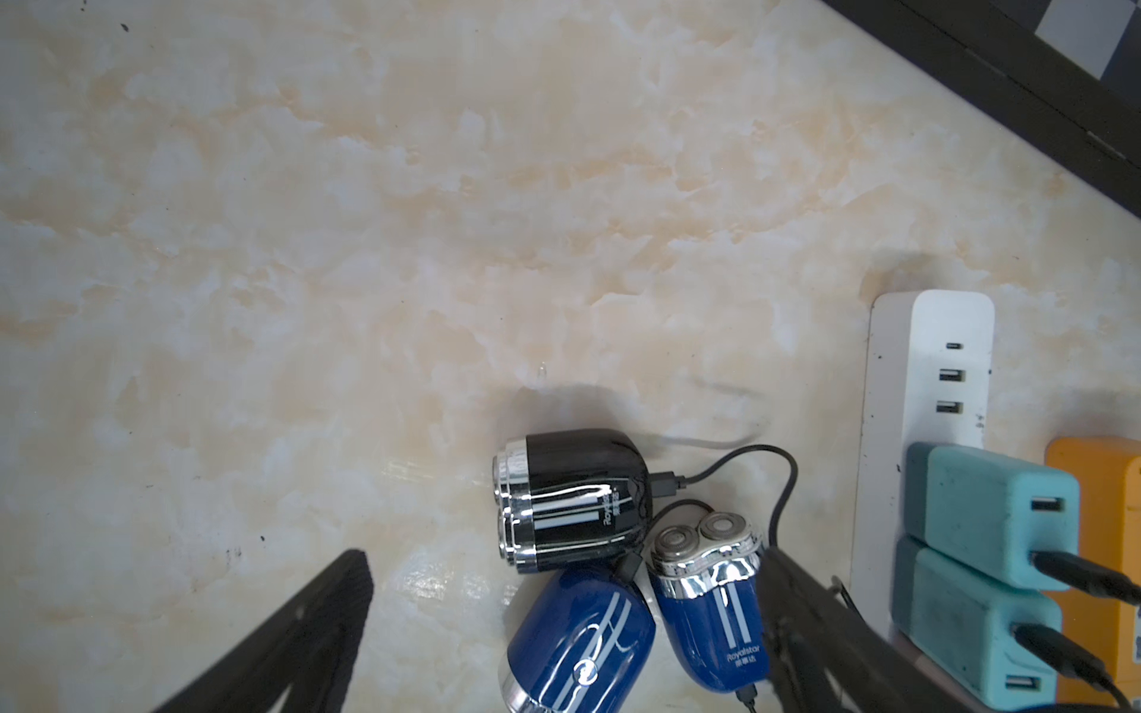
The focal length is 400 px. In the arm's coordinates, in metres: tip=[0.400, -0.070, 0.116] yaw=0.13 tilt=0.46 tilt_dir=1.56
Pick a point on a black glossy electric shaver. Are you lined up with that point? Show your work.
Black glossy electric shaver: pixel (574, 500)
Going straight down, the gripper lands at: (553, 473)
Error right in the picture ≈ 0.010 m
Error up in the picture ≈ -0.011 m
Picture right, in the arm's axes = (cos(yaw), sin(yaw)) = (cos(0.13), sin(0.13)) = (0.992, 0.130)
Picture up, in the arm's axes = (-sin(yaw), cos(yaw)) = (-0.130, 0.992)
Move = error right · picture right + error up · picture up = 0.010 · (0.992, 0.130) + (-0.011) · (-0.130, 0.992) = (0.011, -0.010) m
Goal = tip + move = (0.400, -0.070) + (0.011, -0.010) = (0.411, -0.080) m
Length of the move = √(0.011² + (-0.010)²) = 0.015 m
Lined up (within 0.02 m)? 0.015 < 0.02, so yes
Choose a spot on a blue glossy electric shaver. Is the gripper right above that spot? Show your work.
Blue glossy electric shaver: pixel (711, 592)
Going straight down, the gripper lands at: (553, 473)
Error right in the picture ≈ 0.068 m
Error up in the picture ≈ -0.049 m
Picture right, in the arm's axes = (cos(yaw), sin(yaw)) = (cos(0.13), sin(0.13)) = (0.992, 0.130)
Picture up, in the arm's axes = (-sin(yaw), cos(yaw)) = (-0.130, 0.992)
Move = error right · picture right + error up · picture up = 0.068 · (0.992, 0.130) + (-0.049) · (-0.130, 0.992) = (0.074, -0.040) m
Goal = tip + move = (0.400, -0.070) + (0.074, -0.040) = (0.474, -0.110) m
Length of the move = √(0.074² + (-0.040)²) = 0.084 m
Lined up (within 0.02 m)? 0.084 ≥ 0.02, so no
